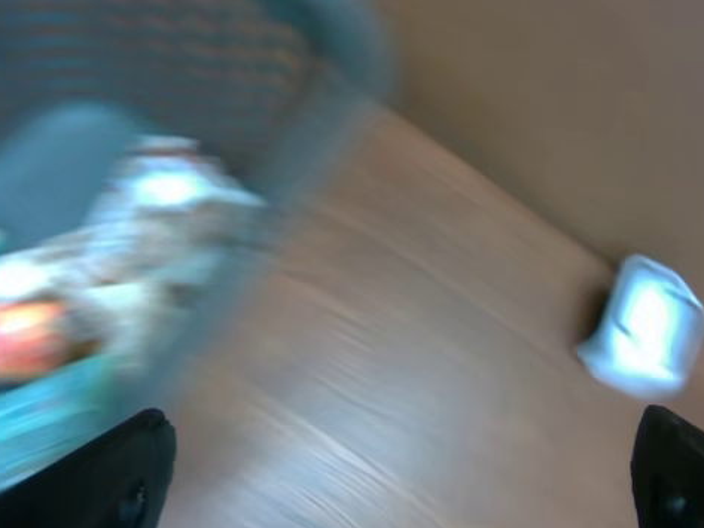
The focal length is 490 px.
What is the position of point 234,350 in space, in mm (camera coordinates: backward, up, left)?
(-480, -84, 113)

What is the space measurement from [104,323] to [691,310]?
60.7cm

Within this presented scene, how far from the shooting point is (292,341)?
497mm

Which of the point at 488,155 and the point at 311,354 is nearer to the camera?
the point at 311,354

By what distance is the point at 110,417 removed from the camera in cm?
39.1

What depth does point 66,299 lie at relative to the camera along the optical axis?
15.99 inches

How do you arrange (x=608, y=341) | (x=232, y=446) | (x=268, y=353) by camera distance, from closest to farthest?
(x=232, y=446) < (x=268, y=353) < (x=608, y=341)

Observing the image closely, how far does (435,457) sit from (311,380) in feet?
0.496

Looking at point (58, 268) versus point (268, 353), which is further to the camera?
point (268, 353)

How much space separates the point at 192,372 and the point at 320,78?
0.383m

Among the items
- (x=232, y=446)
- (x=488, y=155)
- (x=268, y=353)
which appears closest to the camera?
(x=232, y=446)

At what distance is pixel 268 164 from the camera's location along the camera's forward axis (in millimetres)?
557

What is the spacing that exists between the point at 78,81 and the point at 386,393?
422 mm

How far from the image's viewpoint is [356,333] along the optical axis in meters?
0.515

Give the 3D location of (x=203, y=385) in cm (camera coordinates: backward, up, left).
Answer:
(-46.3, -11.4, 13.8)

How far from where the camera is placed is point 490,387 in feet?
1.747

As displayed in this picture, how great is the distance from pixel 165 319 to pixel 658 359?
0.518m

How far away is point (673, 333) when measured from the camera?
0.524 meters

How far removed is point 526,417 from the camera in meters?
0.531

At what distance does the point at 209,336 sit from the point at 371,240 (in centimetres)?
20.3

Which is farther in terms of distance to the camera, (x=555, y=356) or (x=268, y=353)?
(x=555, y=356)

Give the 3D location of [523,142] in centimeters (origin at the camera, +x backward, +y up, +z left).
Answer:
(-56.0, 14.5, -20.4)

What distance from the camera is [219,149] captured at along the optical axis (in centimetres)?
49.5
